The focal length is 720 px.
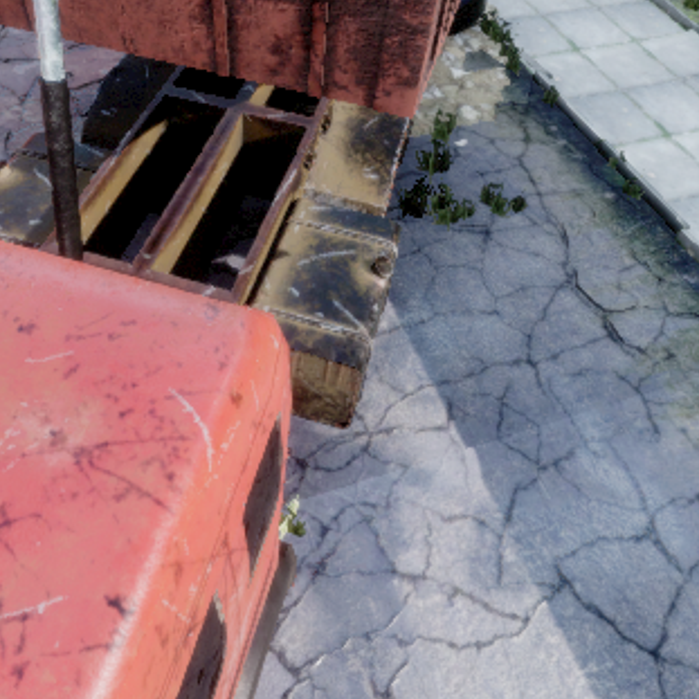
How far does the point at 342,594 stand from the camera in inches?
214

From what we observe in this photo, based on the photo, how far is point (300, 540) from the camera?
5603 mm

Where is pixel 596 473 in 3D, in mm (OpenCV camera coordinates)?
(1960, 918, 6191)

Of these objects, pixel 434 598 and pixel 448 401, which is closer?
pixel 434 598

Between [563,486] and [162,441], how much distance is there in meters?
4.88

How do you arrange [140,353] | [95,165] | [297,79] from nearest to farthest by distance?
1. [140,353]
2. [297,79]
3. [95,165]

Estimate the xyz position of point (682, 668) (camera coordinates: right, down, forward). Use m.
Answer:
(2.20, 2.05, 5.46)

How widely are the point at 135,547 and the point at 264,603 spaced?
1.90 metres

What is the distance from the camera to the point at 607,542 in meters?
5.88

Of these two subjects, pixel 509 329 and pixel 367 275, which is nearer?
pixel 367 275

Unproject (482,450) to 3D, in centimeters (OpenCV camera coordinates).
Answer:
(106, 76, 618)

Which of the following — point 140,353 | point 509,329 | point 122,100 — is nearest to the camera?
point 140,353

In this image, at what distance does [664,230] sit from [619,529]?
11.7 feet

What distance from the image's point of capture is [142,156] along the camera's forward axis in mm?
5693

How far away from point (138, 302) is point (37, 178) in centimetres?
392

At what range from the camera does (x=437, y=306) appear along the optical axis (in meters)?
6.97

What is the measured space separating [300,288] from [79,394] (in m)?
3.23

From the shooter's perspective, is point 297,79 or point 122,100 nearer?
point 297,79

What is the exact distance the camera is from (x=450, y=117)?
26.6ft

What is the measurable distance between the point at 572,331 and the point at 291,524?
10.6ft

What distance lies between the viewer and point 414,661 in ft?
17.3

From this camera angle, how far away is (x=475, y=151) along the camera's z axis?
329 inches

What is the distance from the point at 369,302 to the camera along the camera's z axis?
498cm
